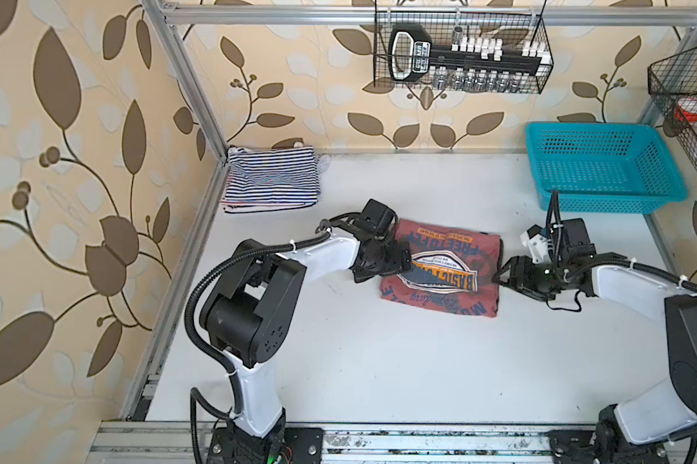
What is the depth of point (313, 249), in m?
0.604
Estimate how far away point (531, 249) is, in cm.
87.6
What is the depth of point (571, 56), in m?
1.038
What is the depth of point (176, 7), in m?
0.928
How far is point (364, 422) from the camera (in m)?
0.795
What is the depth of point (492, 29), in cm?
94.6
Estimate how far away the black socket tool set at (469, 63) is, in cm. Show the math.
Edges: (467, 91), (471, 35)
Physical size ~ 11.7 cm
Size in pixels = sqrt((471 - 467)**2 + (91 - 35)**2) = 56 px
Focal length ~ 430 px
Depth = focal length * physical size / size in pixels = 430 * 11.7 / 56 = 89.8 cm
